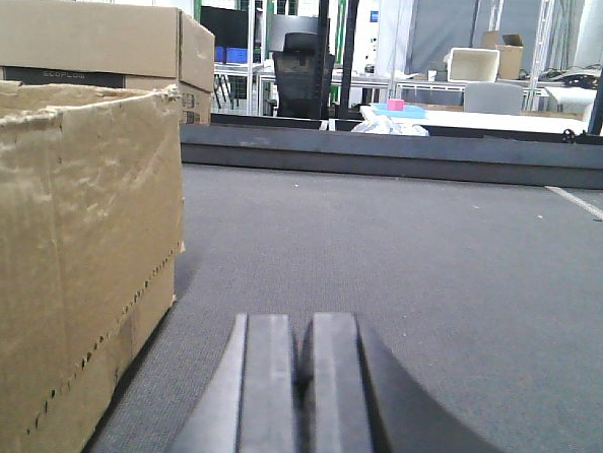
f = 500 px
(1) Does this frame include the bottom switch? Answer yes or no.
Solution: no
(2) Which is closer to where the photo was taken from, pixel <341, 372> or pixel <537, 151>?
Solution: pixel <341, 372>
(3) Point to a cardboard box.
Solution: <71, 262>
